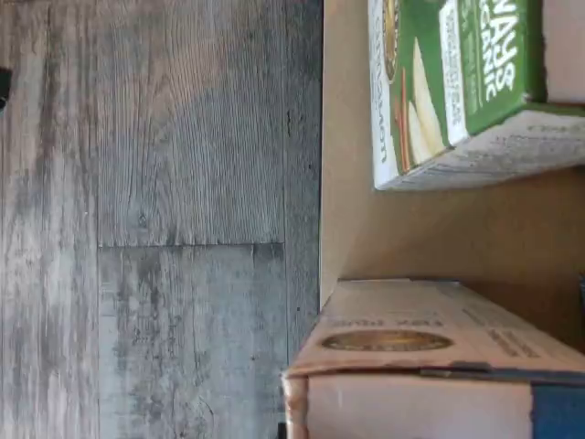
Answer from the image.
lens-to-surface at (150, 410) distance ... 387 mm
depth of the surface at (92, 142) ... 392 mm
the surface at (201, 369) depth estimate ... 386 mm
the surface at (127, 380) distance from viewpoint ... 387 mm
distance from camera to the surface at (134, 219) ... 390 mm
camera range to the surface at (18, 282) ... 393 mm
the surface at (268, 240) camera range ... 387 mm
